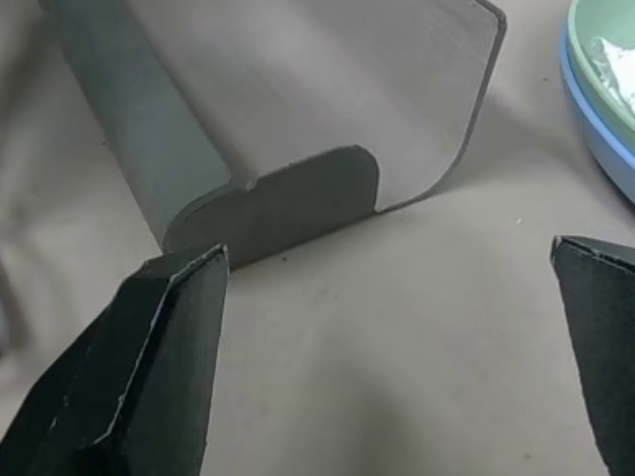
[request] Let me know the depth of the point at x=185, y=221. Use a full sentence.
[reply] From where the picture was taken, the point at x=185, y=221 is about 143 millimeters away.
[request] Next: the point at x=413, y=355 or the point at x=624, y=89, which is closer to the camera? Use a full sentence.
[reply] Between the point at x=624, y=89 and the point at x=413, y=355, the nearer to the camera turns out to be the point at x=413, y=355.
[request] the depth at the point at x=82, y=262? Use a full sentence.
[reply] The point at x=82, y=262 sits 163 millimeters from the camera.
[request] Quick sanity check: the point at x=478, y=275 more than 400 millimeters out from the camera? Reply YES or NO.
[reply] NO
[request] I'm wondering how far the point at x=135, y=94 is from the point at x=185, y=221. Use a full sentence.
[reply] From the point at x=185, y=221 to the point at x=135, y=94 it is 45 millimeters.
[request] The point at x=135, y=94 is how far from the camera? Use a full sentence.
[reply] By my estimate, the point at x=135, y=94 is 165 millimeters from the camera.
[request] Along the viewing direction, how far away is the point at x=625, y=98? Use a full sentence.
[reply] The range from the camera to the point at x=625, y=98 is 182 millimeters.
